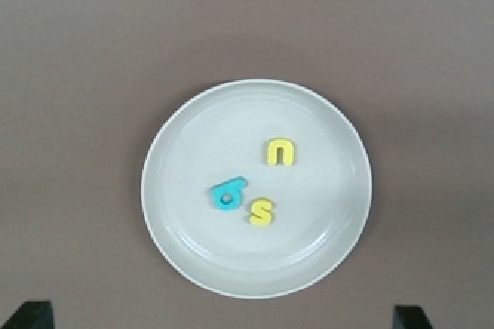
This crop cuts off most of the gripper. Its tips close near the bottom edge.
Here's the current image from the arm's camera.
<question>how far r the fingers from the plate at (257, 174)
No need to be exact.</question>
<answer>14 inches</answer>
